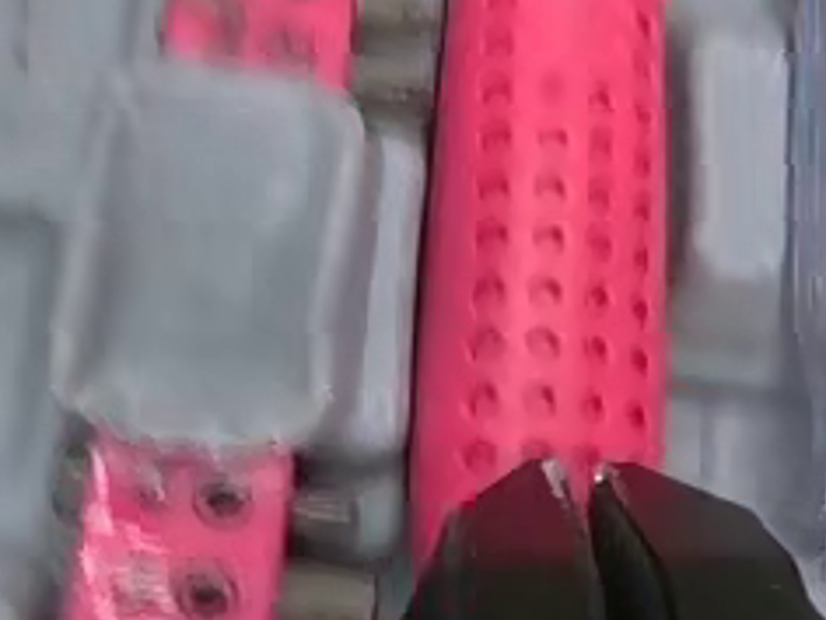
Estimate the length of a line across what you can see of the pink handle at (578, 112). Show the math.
Physical size: about 2.1 cm
Edge pixels: (440, 106), (667, 117)
Size in pixels = sqrt((667 - 440)^2 + (117 - 106)^2) = 227 px
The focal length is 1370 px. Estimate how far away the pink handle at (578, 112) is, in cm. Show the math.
Distance from the camera = focal length * physical size / size in pixels = 1370 * 2.1 / 227 = 12.7 cm
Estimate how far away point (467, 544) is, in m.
0.085
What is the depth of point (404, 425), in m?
0.115
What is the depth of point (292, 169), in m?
0.113
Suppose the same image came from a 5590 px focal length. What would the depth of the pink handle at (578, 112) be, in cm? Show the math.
Distance from the camera = focal length * physical size / size in pixels = 5590 * 2.1 / 227 = 51.7 cm
